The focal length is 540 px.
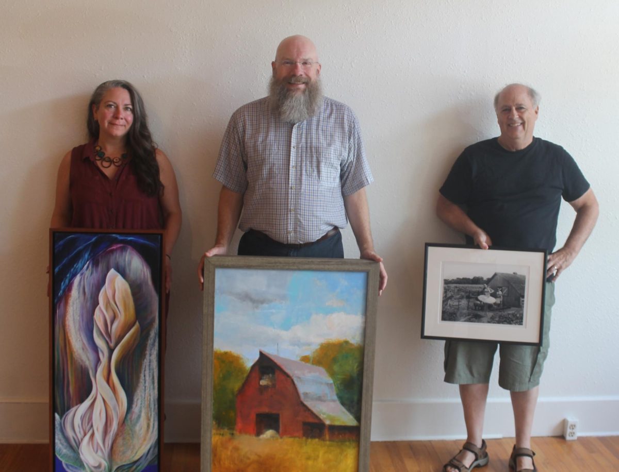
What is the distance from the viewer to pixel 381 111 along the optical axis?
250 centimetres

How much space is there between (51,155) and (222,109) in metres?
0.79

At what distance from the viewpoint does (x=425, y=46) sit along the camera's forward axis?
8.12ft

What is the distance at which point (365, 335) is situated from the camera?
6.51 ft

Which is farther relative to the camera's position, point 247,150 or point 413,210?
point 413,210

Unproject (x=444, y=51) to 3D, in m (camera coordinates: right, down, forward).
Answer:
(0.62, -0.85, 2.49)

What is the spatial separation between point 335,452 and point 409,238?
3.50 feet

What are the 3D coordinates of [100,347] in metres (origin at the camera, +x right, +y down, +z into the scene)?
(-0.81, 0.43, 2.08)

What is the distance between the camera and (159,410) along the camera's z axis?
213 centimetres

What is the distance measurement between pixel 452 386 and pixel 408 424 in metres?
0.29

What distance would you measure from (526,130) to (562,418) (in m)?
1.52

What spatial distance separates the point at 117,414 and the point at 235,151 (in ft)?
3.76

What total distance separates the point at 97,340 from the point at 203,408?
50 cm

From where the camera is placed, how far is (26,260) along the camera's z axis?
2.47 meters

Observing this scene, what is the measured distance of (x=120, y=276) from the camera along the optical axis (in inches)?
81.4

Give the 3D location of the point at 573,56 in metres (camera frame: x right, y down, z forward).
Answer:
(1.25, -0.85, 2.55)

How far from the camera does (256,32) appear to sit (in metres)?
2.38

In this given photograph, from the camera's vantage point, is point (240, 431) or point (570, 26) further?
point (570, 26)

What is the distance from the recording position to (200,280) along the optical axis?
2.07 meters

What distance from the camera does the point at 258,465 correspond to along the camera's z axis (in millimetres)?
2027
